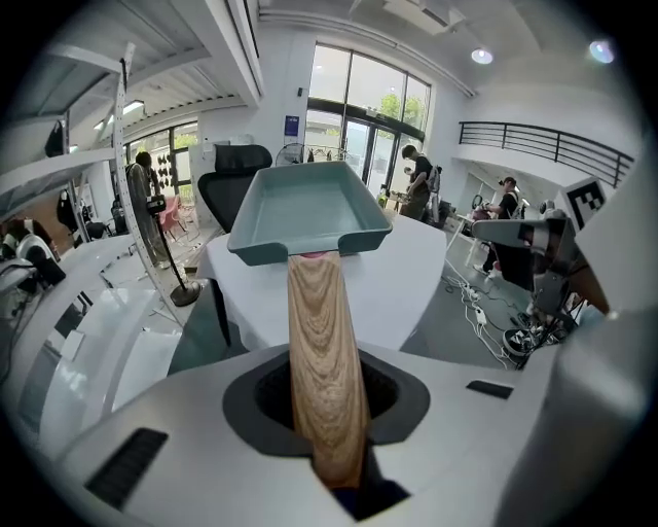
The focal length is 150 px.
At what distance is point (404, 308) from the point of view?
0.980ft

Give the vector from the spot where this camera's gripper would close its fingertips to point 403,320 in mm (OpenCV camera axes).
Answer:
(137, 56, 161)

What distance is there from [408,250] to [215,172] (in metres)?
0.874

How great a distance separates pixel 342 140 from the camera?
3233 millimetres

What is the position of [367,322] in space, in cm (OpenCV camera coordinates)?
(7.1, 10.7, 26.5)

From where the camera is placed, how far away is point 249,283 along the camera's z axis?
32.0cm

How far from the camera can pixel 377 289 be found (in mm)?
342

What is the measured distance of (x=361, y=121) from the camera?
3.070 metres

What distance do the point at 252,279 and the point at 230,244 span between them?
0.223m

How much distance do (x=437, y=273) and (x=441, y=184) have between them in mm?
5509

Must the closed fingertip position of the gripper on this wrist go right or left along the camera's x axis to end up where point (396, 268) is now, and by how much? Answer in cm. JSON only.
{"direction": "right", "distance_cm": 19.0}

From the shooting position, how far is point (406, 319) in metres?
0.274

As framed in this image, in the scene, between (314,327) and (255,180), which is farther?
(255,180)

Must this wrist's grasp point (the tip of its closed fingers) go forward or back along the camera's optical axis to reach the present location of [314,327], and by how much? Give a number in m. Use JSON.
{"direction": "back", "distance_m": 0.026}

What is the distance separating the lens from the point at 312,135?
3008 mm

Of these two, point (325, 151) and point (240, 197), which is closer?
point (240, 197)

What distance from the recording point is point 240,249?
5.07 inches

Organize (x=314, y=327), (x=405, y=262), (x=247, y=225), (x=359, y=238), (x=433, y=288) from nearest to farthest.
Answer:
(x=314, y=327) < (x=359, y=238) < (x=247, y=225) < (x=433, y=288) < (x=405, y=262)

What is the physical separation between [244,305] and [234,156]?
0.753 meters

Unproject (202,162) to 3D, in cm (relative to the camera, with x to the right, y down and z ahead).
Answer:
(-248.1, -200.0, 222.0)

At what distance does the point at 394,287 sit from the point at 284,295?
0.252 metres

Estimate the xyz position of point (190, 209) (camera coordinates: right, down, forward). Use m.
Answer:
(-3.120, -1.231, 2.735)

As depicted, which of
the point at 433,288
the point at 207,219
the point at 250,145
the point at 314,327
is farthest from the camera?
the point at 207,219

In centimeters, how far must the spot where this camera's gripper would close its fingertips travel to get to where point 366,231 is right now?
9.0

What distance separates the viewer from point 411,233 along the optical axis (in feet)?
2.414

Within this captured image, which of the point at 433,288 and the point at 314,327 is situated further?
the point at 433,288

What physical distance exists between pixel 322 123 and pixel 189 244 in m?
3.874
